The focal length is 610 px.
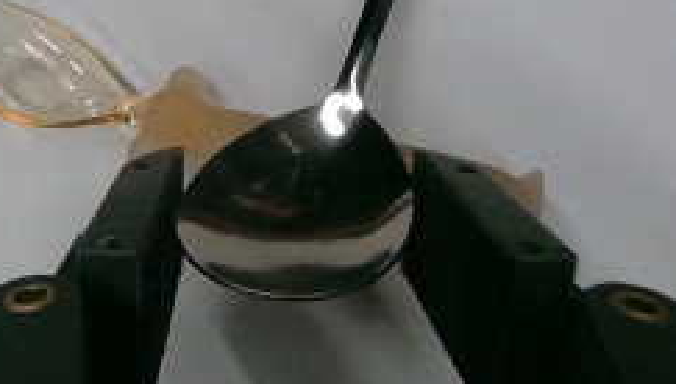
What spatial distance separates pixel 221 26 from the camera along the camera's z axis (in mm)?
142

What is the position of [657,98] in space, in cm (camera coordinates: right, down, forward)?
(6.9, -2.1, 14.5)

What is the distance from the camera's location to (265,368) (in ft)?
0.382

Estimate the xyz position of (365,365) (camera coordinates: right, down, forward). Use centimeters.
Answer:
(0.5, 3.3, 11.9)

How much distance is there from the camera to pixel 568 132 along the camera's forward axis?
14.0 centimetres

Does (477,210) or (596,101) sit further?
(596,101)

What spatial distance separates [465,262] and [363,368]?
1.80 inches

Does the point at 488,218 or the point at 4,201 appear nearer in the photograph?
the point at 488,218

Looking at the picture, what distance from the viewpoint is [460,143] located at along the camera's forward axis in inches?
5.40

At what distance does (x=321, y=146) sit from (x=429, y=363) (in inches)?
2.09

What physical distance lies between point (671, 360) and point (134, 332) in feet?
0.175

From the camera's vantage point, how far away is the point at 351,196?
3.44 inches

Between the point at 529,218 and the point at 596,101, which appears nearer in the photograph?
the point at 529,218

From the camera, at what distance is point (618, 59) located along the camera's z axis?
0.148m

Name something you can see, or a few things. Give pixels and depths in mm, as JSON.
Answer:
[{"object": "small amber plastic spoon", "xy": [15, 68], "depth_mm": 133}]

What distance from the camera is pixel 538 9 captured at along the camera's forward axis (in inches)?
5.95

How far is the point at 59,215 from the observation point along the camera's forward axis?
12.2 centimetres

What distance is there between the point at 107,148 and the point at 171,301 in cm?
5.7
